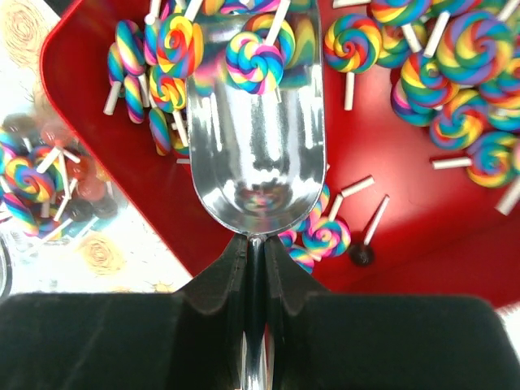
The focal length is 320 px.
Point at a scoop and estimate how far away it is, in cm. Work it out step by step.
Pixel: (257, 148)
Opposite edges: (200, 198), (318, 194)
Size in the image = sqrt((318 - 200)^2 + (198 - 194)^2) = 118 px
Real size: about 4.7 cm
Distance = focal length * real size / size in the image = 320 * 4.7 / 118 = 12.7 cm
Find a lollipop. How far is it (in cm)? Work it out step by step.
Pixel: (456, 127)
Opposite edges: (444, 106), (476, 138)
Size in the image = sqrt((476 - 444)^2 + (138 - 106)^2) = 45 px
Real size: about 2.0 cm
Distance = focal length * real size / size in the image = 320 * 2.0 / 45 = 14.2 cm
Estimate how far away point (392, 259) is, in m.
0.173
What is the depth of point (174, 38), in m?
0.129
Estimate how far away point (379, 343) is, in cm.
3.1
